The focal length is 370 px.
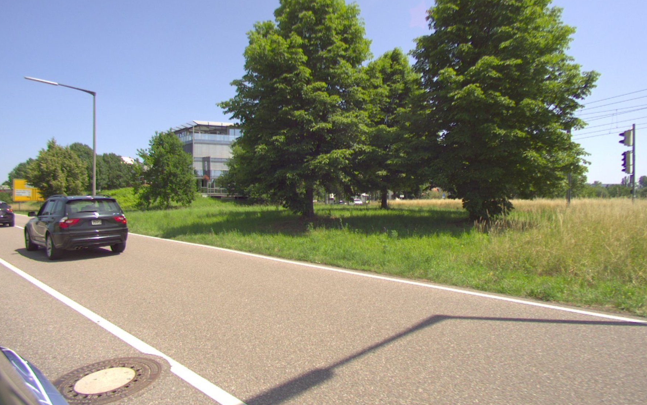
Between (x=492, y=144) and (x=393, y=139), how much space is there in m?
3.62

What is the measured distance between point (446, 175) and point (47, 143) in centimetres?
5836

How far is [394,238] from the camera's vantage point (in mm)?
10580

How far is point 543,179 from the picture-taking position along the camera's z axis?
13242mm

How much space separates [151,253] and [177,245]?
2196 mm

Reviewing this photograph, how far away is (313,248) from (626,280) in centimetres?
660

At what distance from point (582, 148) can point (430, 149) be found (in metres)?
5.26

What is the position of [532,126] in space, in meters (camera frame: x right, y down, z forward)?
(7.39, -2.63, 12.86)

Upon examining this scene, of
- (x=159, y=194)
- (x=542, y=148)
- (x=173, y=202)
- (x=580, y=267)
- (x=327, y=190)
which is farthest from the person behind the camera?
(x=173, y=202)

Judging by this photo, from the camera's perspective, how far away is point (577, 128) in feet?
42.2

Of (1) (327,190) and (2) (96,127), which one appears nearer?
(1) (327,190)

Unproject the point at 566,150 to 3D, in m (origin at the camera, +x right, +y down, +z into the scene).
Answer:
(8.49, -1.77, 12.72)

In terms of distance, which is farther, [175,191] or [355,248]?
[175,191]

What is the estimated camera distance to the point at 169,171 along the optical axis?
43.1 m

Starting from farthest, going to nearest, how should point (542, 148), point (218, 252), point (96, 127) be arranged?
point (96, 127) > point (542, 148) > point (218, 252)

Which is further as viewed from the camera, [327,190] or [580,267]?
[327,190]

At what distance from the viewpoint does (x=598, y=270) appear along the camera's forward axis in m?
6.53

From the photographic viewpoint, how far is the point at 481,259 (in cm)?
793

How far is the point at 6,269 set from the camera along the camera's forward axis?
8387mm

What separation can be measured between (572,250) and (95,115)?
28099 mm

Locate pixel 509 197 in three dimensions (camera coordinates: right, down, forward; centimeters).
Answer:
(707, -20, 1392)

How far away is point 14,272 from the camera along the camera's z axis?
8041 mm

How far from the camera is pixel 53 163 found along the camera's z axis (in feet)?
164
